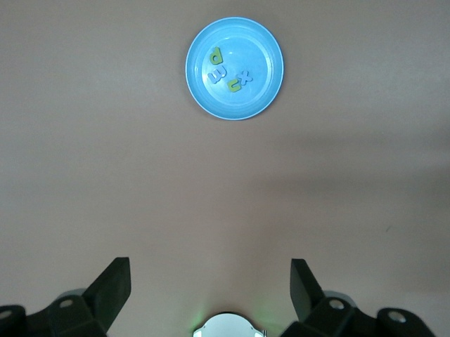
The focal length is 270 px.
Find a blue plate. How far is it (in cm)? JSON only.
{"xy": [235, 68], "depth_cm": 56.9}
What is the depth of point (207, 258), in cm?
68.2
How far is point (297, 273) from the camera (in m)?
0.13
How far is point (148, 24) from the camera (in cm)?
55.9
